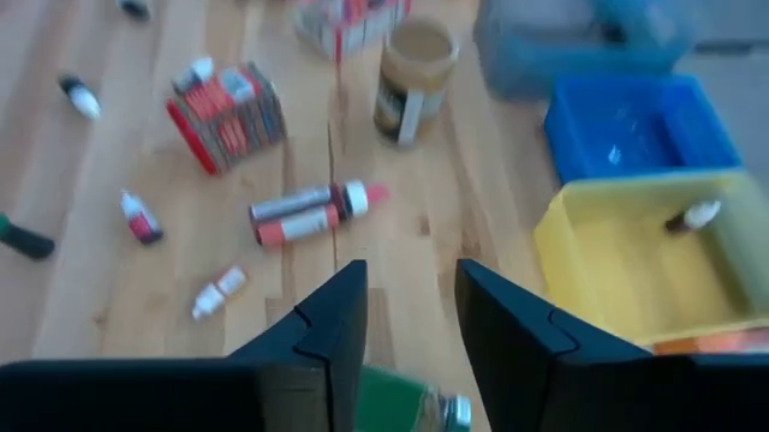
[request] gripper to the yellow bin at (661,287) move?? left right up down fwd back
[reply] right: 9.6 in, down: 5.1 in, forward: 8.3 in
[request] How close are the fingertips to the tiny bottle at (220,289), distance-wise?
[reply] 9.2 in
[request] How far do I shift left or right to line up with the blue bin at (631,125)?
[reply] right: 10.4 in
[request] How far forward must the end effector still travel before its fingertips draw level with the blue bin at (631,125)?
[reply] 13.5 in
